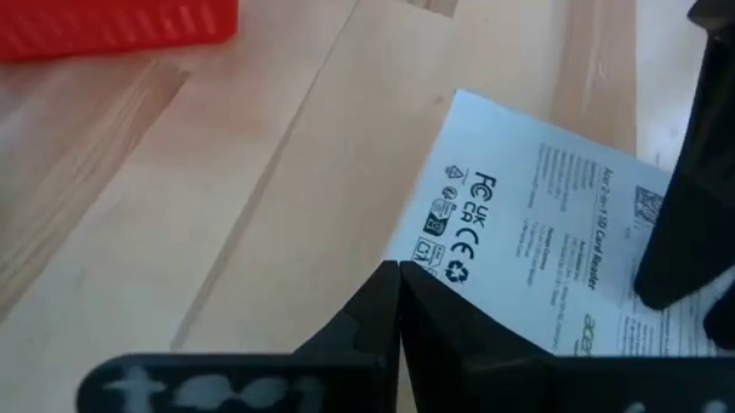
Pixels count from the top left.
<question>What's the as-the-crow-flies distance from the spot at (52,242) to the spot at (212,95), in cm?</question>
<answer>approx. 6.8 cm</answer>
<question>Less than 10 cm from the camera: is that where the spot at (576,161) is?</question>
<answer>no</answer>
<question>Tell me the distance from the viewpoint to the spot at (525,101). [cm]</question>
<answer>approx. 15.9 cm</answer>
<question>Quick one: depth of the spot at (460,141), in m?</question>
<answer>approx. 0.146 m</answer>
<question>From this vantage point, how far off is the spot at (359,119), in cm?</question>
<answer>approx. 14.4 cm</answer>
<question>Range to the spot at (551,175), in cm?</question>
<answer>approx. 14.4 cm</answer>
